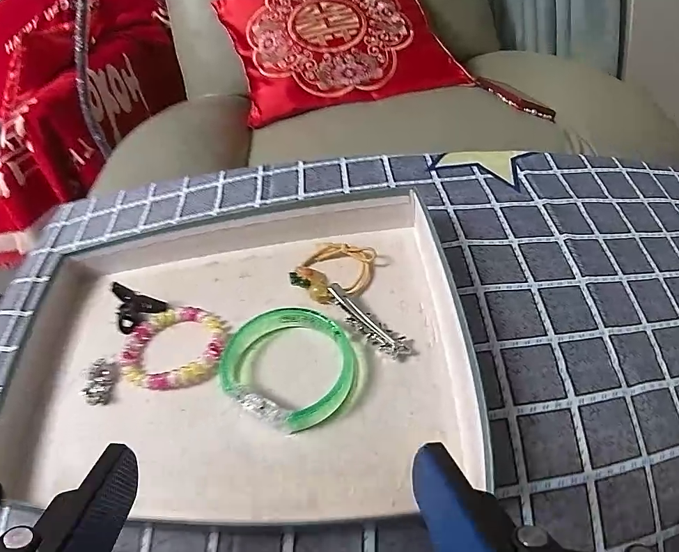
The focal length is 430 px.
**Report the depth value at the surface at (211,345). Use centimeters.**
24.6

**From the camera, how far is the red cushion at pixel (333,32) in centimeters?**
70.6

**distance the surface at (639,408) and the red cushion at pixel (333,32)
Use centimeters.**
74.9

